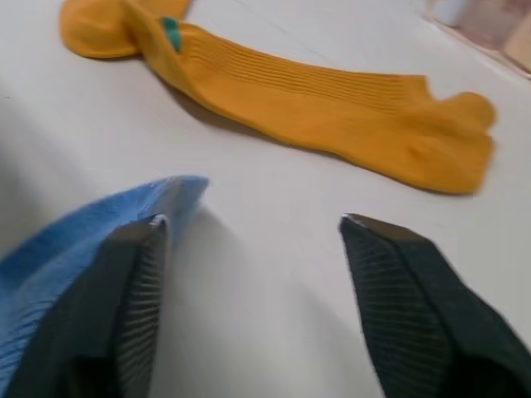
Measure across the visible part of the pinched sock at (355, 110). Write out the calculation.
Real size ≈ 19.9 cm
Edges: (135, 38), (490, 154)
Size in pixels = √((490 − 135)² + (154 − 38)²) = 373 px
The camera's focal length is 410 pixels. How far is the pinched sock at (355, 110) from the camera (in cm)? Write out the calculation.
Depth = focal length × real size ÷ size in pixels = 410 × 19.9 ÷ 373 = 21.9 cm
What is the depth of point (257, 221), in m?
0.163
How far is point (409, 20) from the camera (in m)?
0.334
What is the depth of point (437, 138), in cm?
21.5
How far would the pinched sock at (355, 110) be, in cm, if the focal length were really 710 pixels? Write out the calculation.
Depth = focal length × real size ÷ size in pixels = 710 × 19.9 ÷ 373 = 37.9 cm
